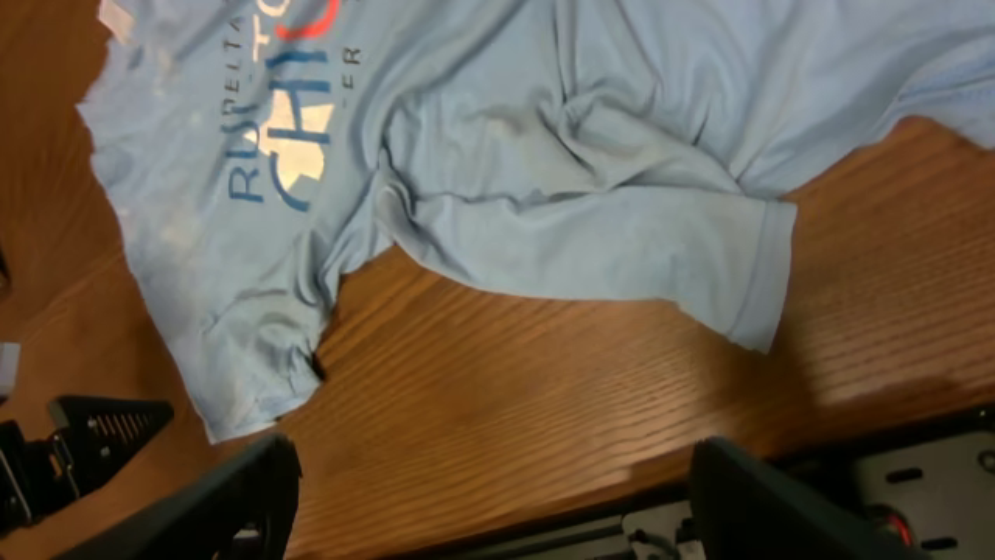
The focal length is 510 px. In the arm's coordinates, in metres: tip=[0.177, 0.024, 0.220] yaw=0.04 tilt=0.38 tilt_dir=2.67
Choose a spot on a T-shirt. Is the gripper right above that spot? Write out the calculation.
T-shirt: pixel (565, 142)
Going straight down, the gripper lands at: (620, 247)
Gap right in the image ≈ -0.037 m
Gap up in the image ≈ 0.063 m
Image right, in the arm's axes = (cos(yaw), sin(yaw)) = (cos(0.04), sin(0.04)) = (0.999, 0.040)
Image up, in the arm's axes = (-sin(yaw), cos(yaw)) = (-0.040, 0.999)
Move = gap right × image right + gap up × image up = -0.037 × (0.999, 0.040) + 0.063 × (-0.040, 0.999) = (-0.039, 0.061) m
Target = tip + move = (0.177, 0.024) + (-0.039, 0.061) = (0.138, 0.085) m
Distance to move = √((-0.039)² + 0.061²) = 0.072 m
Lined up (within 0.02 m)? 0.072 ≥ 0.02, so no
